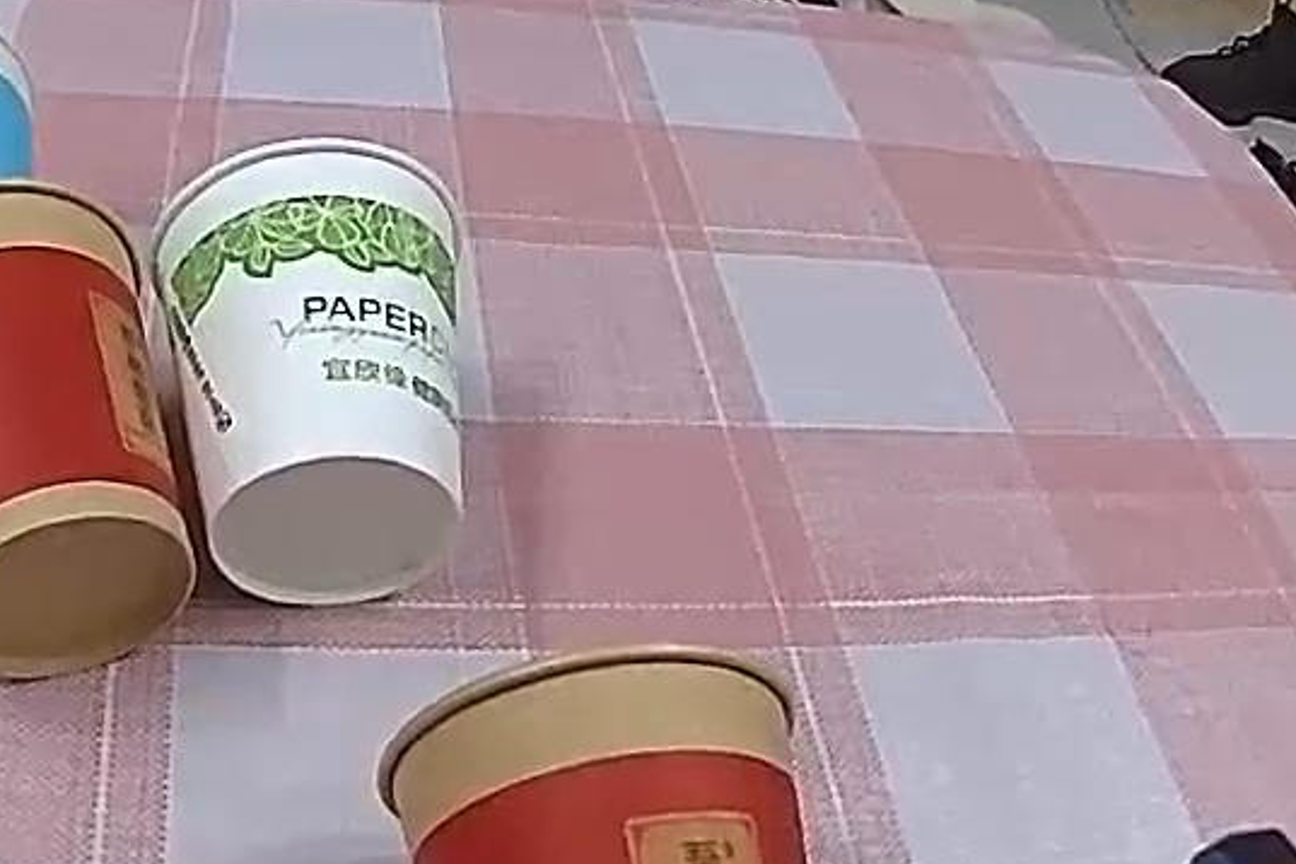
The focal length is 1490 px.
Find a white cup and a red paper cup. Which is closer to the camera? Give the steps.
White cup: pixel (302, 276), depth ≈ 31.3 cm
Red paper cup: pixel (597, 821), depth ≈ 21.8 cm
Depths: 21.8 < 31.3
Closer: red paper cup
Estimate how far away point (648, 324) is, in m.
0.422
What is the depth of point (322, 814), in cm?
28.5
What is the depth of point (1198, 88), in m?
1.683
